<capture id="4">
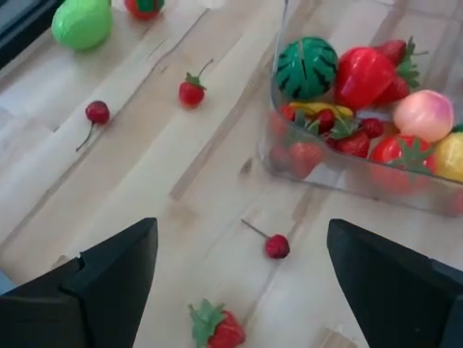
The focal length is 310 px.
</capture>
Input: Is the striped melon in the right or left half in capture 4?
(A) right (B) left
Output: (A)
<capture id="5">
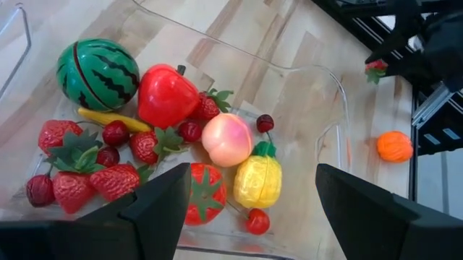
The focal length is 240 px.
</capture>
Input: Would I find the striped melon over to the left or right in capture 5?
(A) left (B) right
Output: (A)
